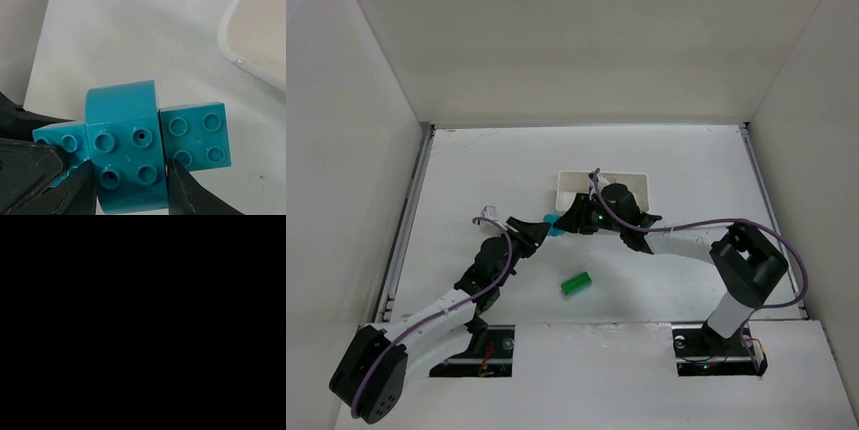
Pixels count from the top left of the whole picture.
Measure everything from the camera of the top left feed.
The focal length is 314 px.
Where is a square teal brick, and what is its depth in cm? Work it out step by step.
Pixel: (197, 136)
Edge pixels: (192, 106), (199, 170)
Apparent span = √((199 - 192)² + (170 - 106)²) = 64 px
Physical span ≈ 3.1 cm
Distance from the camera = focal length · physical span / apparent span = 314 · 3.1 / 64 = 15.2 cm
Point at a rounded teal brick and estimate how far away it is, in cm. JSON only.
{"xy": [123, 147], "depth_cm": 13.6}
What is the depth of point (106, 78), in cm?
38.0
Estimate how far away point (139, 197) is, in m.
0.140
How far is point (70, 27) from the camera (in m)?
0.459
